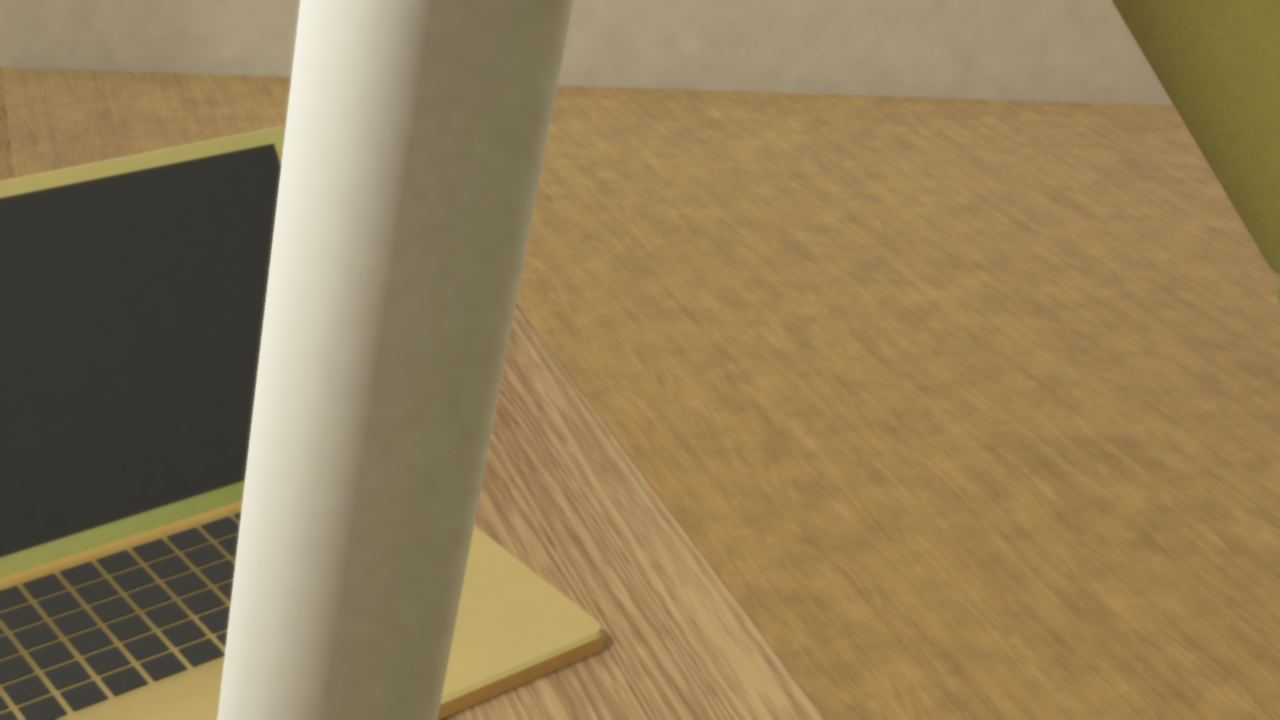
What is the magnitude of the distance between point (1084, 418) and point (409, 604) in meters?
2.388

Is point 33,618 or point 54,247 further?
point 54,247

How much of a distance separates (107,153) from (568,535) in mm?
2795

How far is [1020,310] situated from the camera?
297.3 centimetres

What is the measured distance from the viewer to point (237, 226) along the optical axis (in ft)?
3.221

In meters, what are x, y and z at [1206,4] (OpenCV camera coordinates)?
(0.091, -0.057, 0.285)

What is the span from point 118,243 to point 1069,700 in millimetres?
1385

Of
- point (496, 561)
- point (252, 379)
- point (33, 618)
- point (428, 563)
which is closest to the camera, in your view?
point (428, 563)

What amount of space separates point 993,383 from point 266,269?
189.4cm

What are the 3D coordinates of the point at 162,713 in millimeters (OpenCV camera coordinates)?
(-212, 157, 791)

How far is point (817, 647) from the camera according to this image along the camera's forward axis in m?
2.088

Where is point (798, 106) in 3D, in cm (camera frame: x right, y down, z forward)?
(34.9, -55.8, 392.1)

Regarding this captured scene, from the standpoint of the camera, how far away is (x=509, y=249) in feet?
1.050

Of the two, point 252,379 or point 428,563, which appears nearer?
point 428,563

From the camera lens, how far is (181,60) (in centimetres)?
398.4

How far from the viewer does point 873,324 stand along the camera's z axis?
290.5 centimetres

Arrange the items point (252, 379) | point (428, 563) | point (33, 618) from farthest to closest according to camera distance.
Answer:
1. point (252, 379)
2. point (33, 618)
3. point (428, 563)

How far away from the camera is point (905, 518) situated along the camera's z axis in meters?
2.358

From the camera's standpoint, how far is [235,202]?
3.227ft

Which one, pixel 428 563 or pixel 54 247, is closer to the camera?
pixel 428 563

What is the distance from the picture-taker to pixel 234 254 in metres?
0.978

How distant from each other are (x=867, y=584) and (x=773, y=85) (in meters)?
1.999

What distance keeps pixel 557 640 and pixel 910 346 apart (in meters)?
2.044
